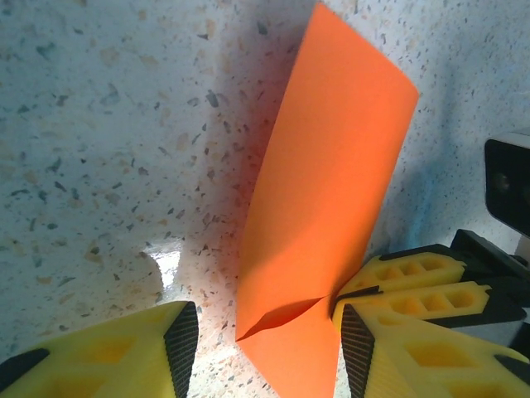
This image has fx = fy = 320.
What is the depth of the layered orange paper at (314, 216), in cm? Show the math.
Actual size: about 14.0 cm
Opposite edges: (268, 380), (365, 41)
Size in pixels = sqrt((365 - 268)^2 + (380 - 41)^2) = 353 px
Distance = focal length * actual size / size in pixels = 320 * 14.0 / 353 = 12.7 cm
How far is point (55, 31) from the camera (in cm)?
6.5
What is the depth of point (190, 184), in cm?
9.4
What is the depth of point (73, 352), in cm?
6.3
